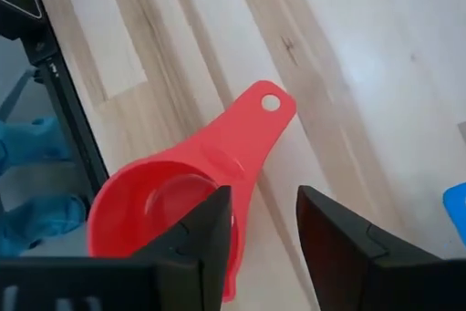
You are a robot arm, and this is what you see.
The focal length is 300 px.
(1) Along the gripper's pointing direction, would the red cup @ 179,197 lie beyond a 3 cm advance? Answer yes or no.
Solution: yes
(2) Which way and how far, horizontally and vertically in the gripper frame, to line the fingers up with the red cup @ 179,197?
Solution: left by 5.0 cm / down by 4.4 cm
